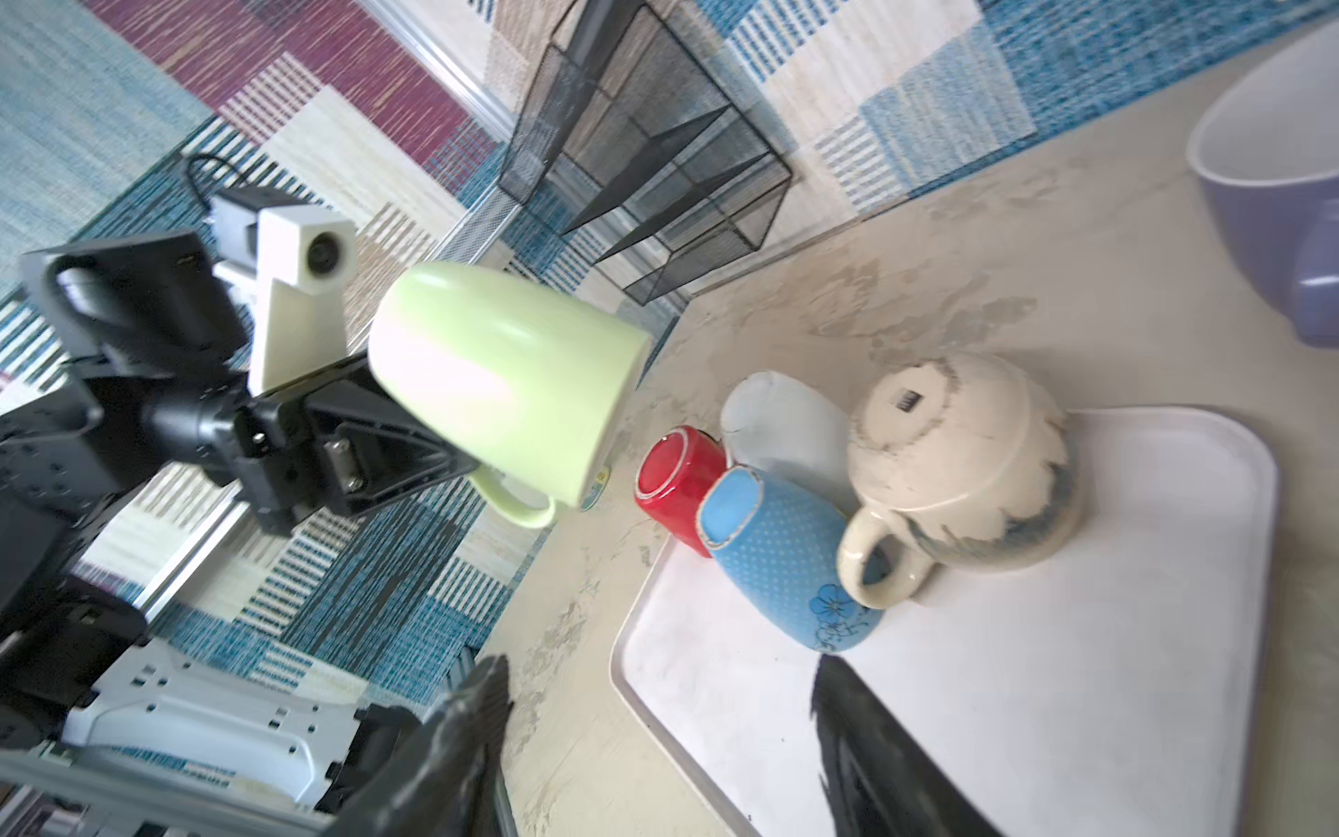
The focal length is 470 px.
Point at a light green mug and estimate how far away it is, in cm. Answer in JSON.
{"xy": [513, 367], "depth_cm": 18.3}
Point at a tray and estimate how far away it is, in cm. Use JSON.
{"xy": [1067, 678], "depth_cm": 20.8}
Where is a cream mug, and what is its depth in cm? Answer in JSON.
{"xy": [959, 451], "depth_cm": 21.1}
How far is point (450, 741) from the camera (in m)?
0.07
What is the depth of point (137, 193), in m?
0.63
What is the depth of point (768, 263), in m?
0.75
